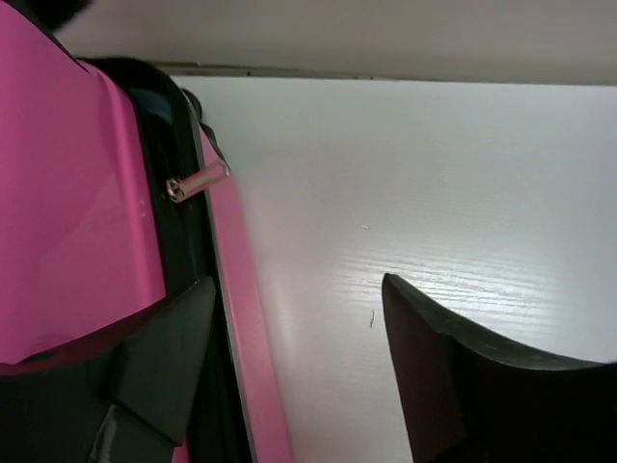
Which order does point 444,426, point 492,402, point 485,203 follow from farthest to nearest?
1. point 485,203
2. point 444,426
3. point 492,402

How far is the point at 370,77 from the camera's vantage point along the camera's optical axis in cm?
36.4

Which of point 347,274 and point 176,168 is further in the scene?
point 347,274

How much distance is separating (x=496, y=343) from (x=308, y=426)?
240 millimetres

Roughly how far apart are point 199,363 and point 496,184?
0.277 meters

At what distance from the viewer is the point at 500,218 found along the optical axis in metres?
0.303

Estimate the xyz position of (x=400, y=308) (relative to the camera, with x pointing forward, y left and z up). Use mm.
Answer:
(124, -29, -24)

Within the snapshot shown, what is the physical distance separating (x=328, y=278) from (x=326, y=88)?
18.7cm

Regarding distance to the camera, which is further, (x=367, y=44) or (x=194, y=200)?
(x=367, y=44)

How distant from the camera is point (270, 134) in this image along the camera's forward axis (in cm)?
36.5

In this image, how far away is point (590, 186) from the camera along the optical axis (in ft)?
0.976

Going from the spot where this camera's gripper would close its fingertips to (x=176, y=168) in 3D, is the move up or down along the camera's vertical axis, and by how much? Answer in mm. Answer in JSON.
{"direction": "up", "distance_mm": 59}

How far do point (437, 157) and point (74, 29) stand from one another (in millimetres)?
369

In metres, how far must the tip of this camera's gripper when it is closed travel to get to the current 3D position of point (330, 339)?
0.165

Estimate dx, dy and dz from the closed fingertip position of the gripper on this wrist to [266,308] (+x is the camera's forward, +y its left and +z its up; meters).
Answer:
(0.166, 0.031, -0.042)

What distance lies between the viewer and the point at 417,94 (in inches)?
13.82

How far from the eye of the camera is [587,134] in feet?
1.017

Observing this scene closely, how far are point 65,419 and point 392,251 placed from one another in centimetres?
27.2

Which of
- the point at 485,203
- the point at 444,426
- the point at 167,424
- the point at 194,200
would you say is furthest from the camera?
the point at 485,203

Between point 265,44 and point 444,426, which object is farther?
point 265,44

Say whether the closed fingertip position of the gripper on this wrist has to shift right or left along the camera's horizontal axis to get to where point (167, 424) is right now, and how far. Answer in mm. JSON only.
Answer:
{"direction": "left", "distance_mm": 34}

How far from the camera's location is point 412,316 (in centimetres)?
11.0

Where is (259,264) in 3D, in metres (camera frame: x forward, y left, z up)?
(0.327, 0.043, -0.026)

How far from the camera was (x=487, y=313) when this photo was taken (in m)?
0.284

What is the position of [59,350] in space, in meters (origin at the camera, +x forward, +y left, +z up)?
(0.082, 0.054, -0.025)

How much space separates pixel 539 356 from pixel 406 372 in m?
0.053

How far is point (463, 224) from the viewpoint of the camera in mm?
307
